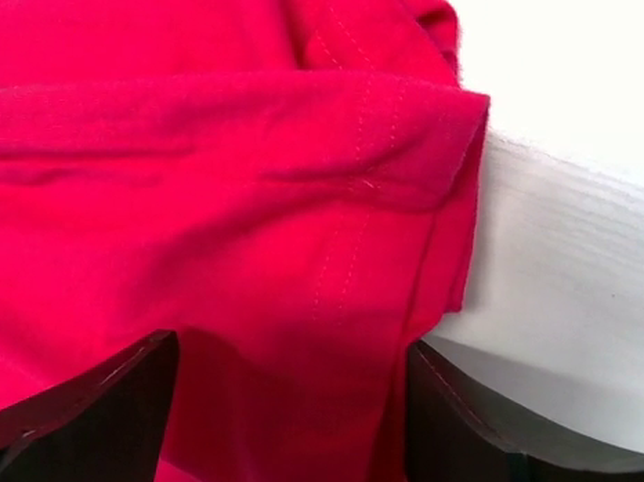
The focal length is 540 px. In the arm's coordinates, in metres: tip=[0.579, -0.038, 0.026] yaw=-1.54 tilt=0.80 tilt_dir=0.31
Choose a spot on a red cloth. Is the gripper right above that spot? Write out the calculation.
Red cloth: pixel (214, 144)
Spot straight below the gripper: (282, 344)
Gap right in the image ≈ -0.013 m
Gap up in the image ≈ 0.052 m
Image right, in the arm's axes = (cos(yaw), sin(yaw)) = (cos(-1.54), sin(-1.54)) = (0.031, -1.000)
Image up, in the arm's axes = (-sin(yaw), cos(yaw)) = (1.000, 0.031)
Move = gap right × image right + gap up × image up = -0.013 × (0.031, -1.000) + 0.052 × (1.000, 0.031) = (0.052, 0.015) m
Goal = tip + move = (0.579, -0.038) + (0.052, 0.015) = (0.631, -0.023) m
Length of the move = √(0.052² + 0.015²) = 0.054 m
Lined up (within 0.02 m)? 0.054 ≥ 0.02, so no
